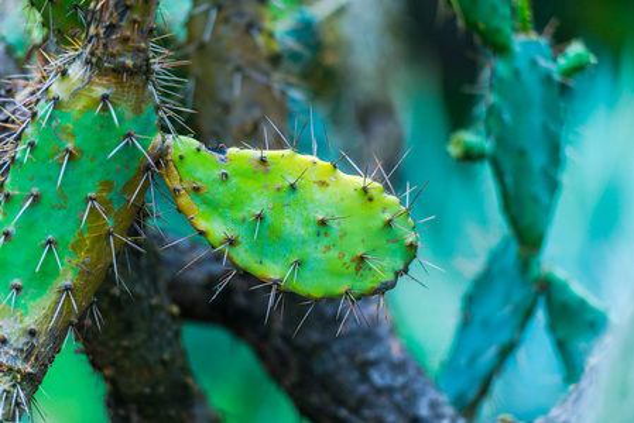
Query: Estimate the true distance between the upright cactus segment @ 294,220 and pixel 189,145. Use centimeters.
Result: 8
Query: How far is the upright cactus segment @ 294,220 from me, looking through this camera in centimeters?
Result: 62
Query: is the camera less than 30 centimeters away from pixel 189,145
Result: no
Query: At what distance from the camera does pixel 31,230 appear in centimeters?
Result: 59
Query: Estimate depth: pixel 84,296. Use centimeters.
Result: 61
